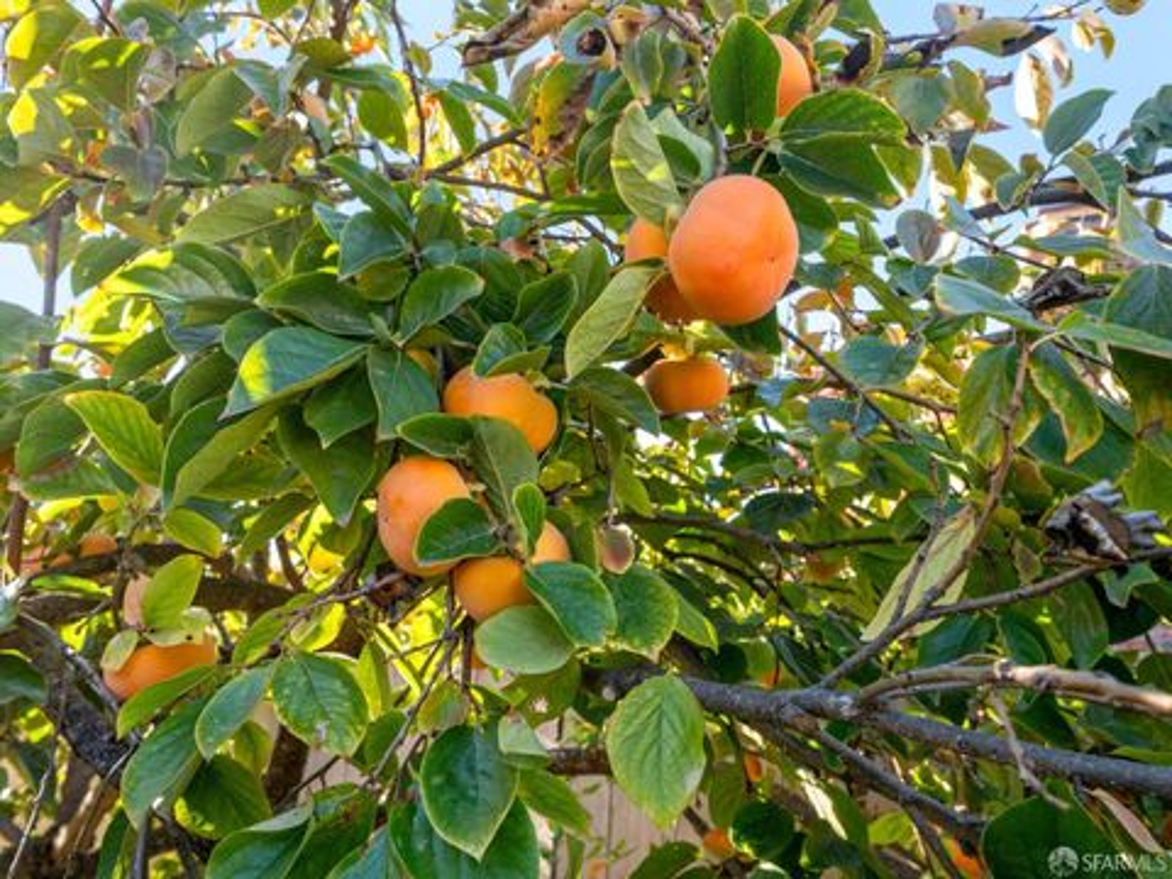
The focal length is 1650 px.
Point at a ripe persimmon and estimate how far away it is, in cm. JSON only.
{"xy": [733, 250], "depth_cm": 101.1}
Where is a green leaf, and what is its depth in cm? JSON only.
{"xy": [184, 277], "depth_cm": 115.7}
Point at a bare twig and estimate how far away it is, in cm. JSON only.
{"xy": [965, 555], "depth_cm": 95.7}
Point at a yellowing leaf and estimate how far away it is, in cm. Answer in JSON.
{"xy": [929, 572], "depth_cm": 112.0}
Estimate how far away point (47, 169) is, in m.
1.515
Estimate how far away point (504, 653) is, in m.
0.965
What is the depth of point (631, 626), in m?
1.038
